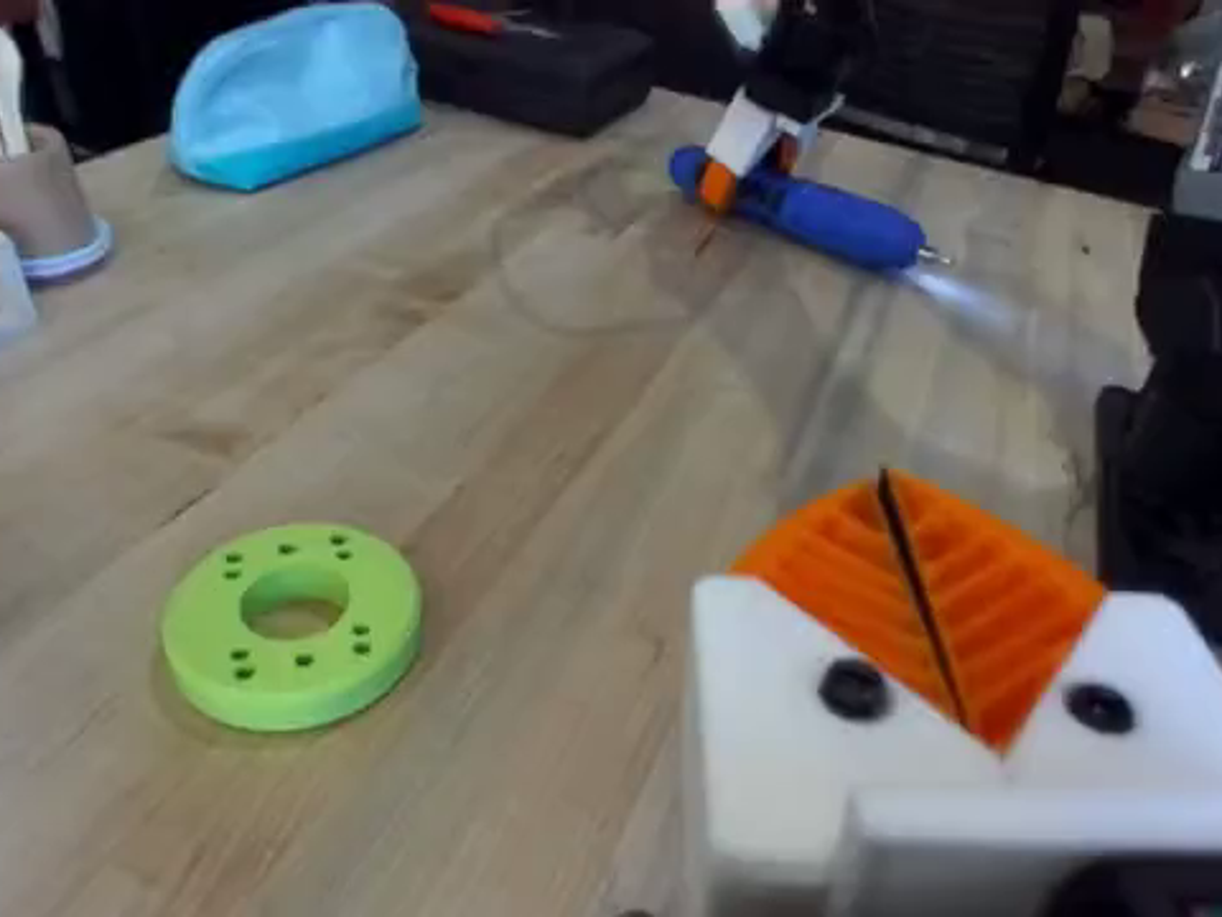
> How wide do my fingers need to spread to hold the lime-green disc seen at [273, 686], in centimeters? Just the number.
8.7
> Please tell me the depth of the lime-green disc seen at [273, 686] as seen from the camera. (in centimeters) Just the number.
30.7
